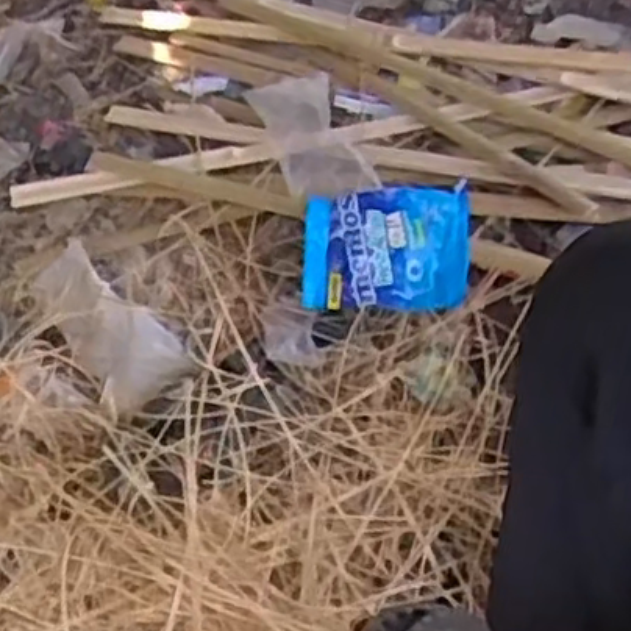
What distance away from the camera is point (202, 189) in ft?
4.00

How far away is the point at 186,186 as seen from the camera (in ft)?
4.05

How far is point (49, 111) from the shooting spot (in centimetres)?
140.5

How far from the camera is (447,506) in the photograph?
37.99 inches

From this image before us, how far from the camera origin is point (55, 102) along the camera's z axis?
1.42 metres

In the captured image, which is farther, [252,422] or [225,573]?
[252,422]

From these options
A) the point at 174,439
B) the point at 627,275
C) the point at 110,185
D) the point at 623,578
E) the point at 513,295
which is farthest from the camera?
the point at 110,185

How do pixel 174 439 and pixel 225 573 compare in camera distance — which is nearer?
pixel 225 573

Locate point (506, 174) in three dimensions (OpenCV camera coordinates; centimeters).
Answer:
(22.8, -16.8, 117.9)

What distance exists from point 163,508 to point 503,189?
56.7 cm

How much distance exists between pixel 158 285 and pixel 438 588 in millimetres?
482

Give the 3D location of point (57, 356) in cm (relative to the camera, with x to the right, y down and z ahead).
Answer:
(-28.1, 4.5, 108.0)

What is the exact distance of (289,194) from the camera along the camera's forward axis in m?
1.23

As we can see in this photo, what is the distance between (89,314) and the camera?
1.12m

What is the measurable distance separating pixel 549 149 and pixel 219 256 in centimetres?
43.3

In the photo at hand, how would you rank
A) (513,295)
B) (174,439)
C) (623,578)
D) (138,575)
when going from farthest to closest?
(513,295), (174,439), (138,575), (623,578)

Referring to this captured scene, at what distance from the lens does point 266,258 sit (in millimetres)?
1170

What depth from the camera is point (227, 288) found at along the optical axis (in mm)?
1150

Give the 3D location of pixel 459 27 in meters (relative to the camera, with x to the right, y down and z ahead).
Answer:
(0.200, -0.398, 1.379)

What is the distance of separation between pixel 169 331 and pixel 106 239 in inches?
7.10

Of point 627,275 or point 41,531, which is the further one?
point 41,531

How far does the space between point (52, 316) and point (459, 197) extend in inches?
19.29

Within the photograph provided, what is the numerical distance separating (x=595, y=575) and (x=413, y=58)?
858 mm
